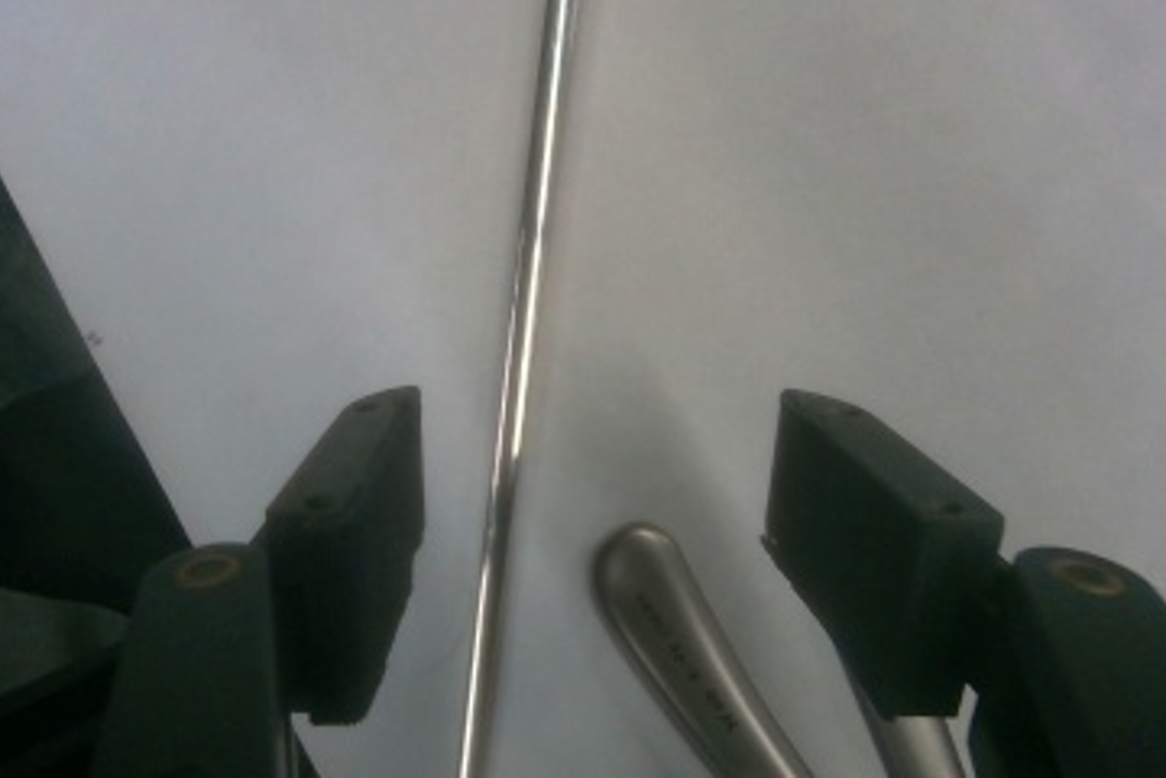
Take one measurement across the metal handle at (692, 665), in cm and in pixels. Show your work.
Physical span ≈ 1.6 cm
Opposite edges: (651, 689), (727, 646)
Span in pixels = sqrt((727 - 651)^2 + (689 - 646)^2) = 87 px
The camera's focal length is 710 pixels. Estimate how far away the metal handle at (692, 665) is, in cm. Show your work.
Distance from the camera = focal length * physical span / span in pixels = 710 * 1.6 / 87 = 13.1 cm
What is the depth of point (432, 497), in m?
0.136
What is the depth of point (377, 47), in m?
0.140
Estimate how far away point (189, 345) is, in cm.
13.8
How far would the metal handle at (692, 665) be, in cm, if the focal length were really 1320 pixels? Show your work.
Distance from the camera = focal length * physical span / span in pixels = 1320 * 1.6 / 87 = 24.3 cm
